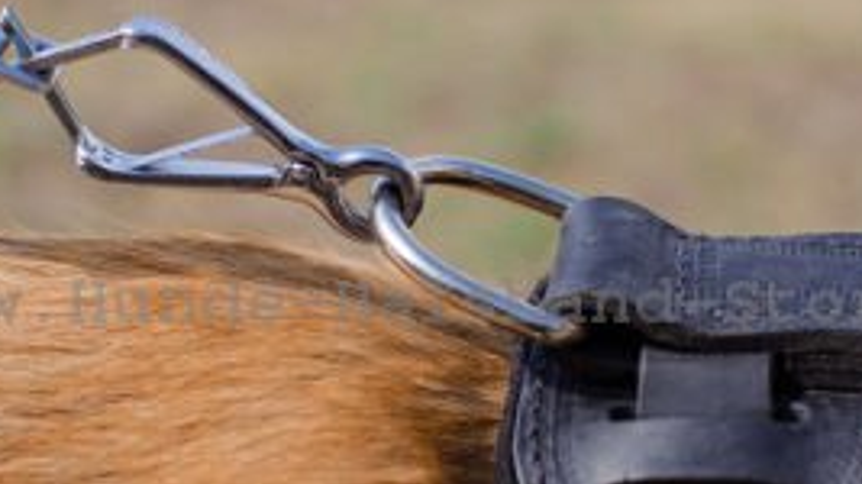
Tell me how far into the scene the shiny metal ring located at <456, 279> sits, measured from the camera.
=> 51.2 cm
